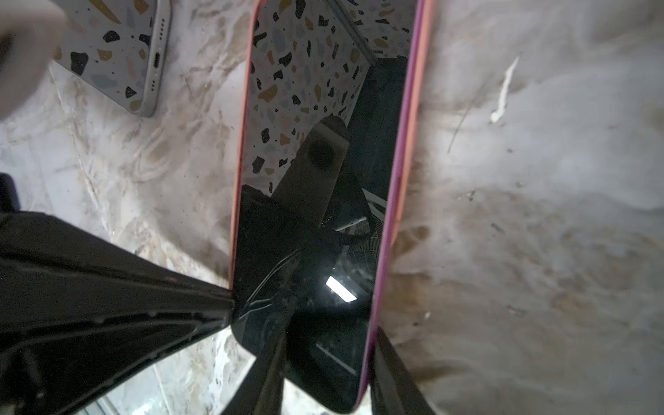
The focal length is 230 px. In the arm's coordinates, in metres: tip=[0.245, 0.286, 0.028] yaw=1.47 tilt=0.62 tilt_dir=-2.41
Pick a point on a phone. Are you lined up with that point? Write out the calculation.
Phone: pixel (111, 49)
Spot straight below the gripper: (325, 338)
Error right in the image ≈ -0.152 m
Error up in the image ≈ 0.140 m
Image right, in the arm's axes = (cos(yaw), sin(yaw)) = (cos(1.47), sin(1.47)) = (0.101, 0.995)
Image up, in the arm's axes = (-sin(yaw), cos(yaw)) = (-0.995, 0.101)
Move = error right × image right + error up × image up = -0.152 × (0.101, 0.995) + 0.140 × (-0.995, 0.101) = (-0.155, -0.137) m
New position = tip + move = (0.245, 0.286) + (-0.155, -0.137) = (0.090, 0.149) m
Distance to move = √((-0.155)² + (-0.137)²) = 0.207 m
Lined up (within 0.02 m)? 0.207 ≥ 0.02, so no
